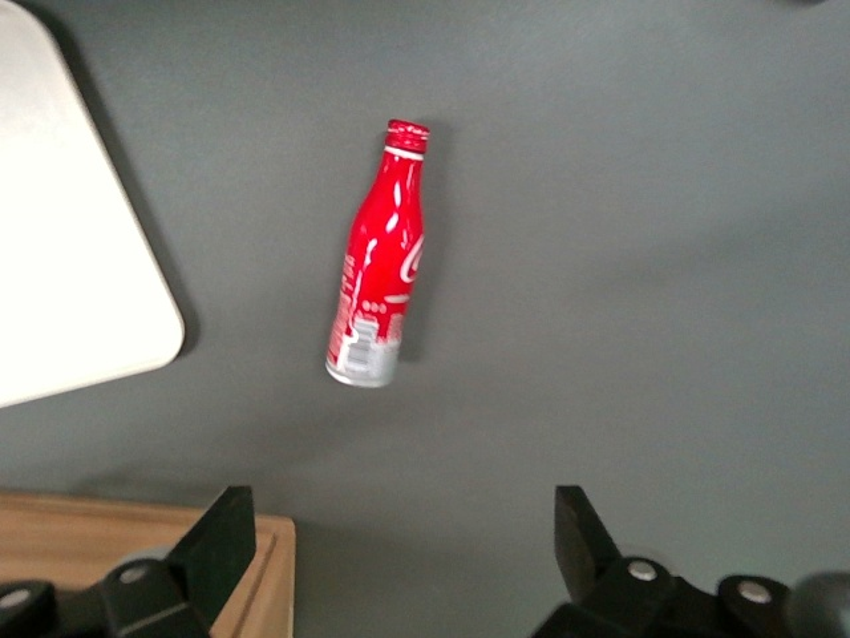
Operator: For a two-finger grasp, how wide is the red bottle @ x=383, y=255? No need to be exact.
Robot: That'd be about 0.05 m.
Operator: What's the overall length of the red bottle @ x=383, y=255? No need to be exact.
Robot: It's about 0.18 m long.
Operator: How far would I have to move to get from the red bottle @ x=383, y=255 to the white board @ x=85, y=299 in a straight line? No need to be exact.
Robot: Estimated: 0.25 m.
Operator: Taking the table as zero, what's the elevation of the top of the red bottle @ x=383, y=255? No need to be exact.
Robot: It reaches 0.05 m.
